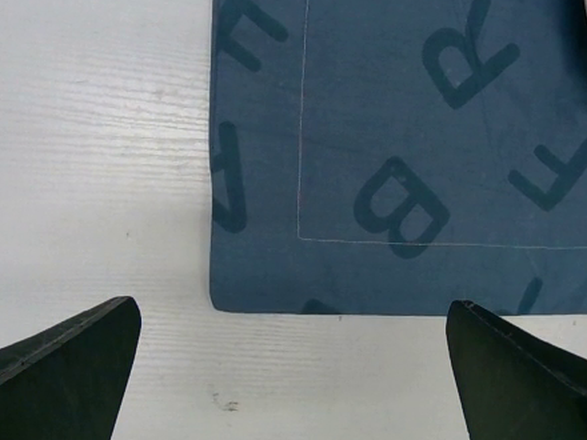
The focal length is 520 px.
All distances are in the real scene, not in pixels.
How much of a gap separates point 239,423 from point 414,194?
17.6 centimetres

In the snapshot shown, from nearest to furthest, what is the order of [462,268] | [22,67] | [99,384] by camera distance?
1. [99,384]
2. [22,67]
3. [462,268]

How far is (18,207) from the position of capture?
0.950ft

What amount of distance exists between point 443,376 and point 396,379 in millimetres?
31

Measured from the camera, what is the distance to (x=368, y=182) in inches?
12.25

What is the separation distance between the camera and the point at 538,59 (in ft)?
1.044

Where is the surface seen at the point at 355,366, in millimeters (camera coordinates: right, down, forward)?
(39, 91, 320)

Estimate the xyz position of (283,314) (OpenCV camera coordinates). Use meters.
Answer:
(-0.006, 0.057, 0.312)

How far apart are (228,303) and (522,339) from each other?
219mm

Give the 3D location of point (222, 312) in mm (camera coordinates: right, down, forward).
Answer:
(-42, 55, 307)

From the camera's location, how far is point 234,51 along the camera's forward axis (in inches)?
11.67

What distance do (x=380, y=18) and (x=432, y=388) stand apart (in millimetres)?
230

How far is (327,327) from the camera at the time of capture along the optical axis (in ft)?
1.035

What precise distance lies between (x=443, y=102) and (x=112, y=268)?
0.711 ft

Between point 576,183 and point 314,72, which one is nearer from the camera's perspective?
point 314,72

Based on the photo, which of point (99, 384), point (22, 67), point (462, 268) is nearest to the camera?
point (99, 384)

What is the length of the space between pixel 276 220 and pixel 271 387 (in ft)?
0.335

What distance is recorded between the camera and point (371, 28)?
0.305 metres

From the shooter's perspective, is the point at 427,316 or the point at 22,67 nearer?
the point at 22,67

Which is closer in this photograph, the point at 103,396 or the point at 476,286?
the point at 103,396

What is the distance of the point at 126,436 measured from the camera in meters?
0.306

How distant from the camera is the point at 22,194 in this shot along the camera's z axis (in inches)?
11.39

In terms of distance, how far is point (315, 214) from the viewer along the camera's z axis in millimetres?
308
